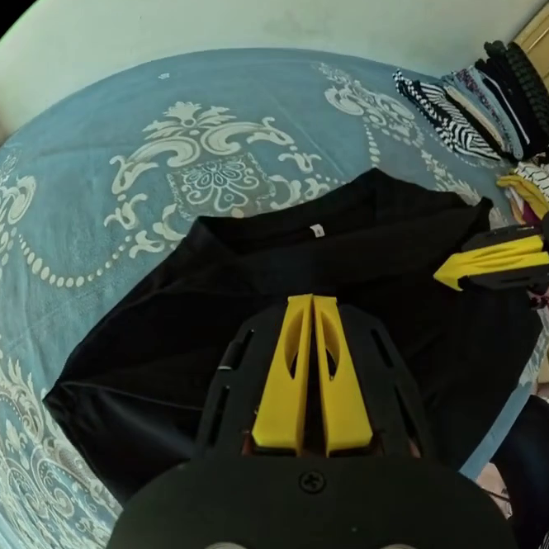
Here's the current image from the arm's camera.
The estimated depth of point [150, 450] from the camera is 13.6 cm.
Of point [380, 393] and point [300, 153], the lower depth value goes to point [380, 393].
Point [157, 160] has a depth from the camera of 26.1 cm.
From the viewpoint of this photo, point [345, 406] is 6.2 cm away.
Point [280, 158] sits 28.7 cm from the camera.
